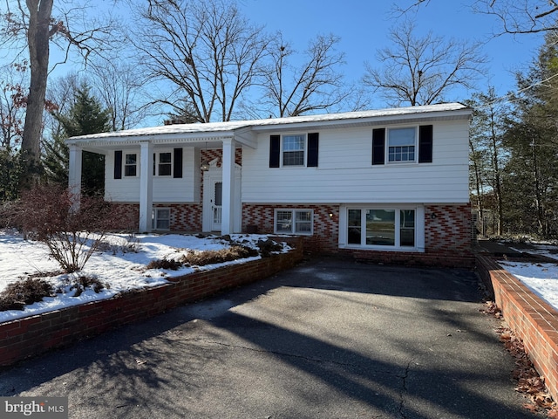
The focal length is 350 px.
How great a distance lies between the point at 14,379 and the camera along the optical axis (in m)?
3.06

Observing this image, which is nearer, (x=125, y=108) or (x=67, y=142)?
(x=67, y=142)

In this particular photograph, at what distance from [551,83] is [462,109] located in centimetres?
524

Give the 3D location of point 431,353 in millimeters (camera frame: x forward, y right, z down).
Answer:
(3900, 1676, 1589)

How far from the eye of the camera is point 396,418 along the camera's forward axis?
8.63 ft

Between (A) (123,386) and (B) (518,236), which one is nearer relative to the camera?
(A) (123,386)

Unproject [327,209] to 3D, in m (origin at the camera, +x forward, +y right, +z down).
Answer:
(12.59, 1.72, 0.02)

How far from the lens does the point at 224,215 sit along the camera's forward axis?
11555 millimetres

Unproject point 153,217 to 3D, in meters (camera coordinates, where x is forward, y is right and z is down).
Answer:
(15.06, -5.32, 0.35)

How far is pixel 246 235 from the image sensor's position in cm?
1107

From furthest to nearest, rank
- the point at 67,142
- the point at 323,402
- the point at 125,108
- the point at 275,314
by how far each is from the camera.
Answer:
the point at 125,108 → the point at 67,142 → the point at 275,314 → the point at 323,402

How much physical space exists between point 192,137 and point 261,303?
7.71 meters

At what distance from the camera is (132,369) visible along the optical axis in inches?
131

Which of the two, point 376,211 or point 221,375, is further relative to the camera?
point 376,211

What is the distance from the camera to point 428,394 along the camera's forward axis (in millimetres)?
3010

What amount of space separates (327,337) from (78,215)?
418 centimetres

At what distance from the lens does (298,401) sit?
285 cm

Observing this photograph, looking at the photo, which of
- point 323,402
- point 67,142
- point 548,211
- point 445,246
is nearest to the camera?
point 323,402

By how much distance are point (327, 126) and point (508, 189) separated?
14.8 meters

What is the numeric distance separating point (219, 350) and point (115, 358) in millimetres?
1042

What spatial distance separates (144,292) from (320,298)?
3.05 meters

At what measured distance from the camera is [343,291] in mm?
7039

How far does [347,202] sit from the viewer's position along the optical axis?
12.1m
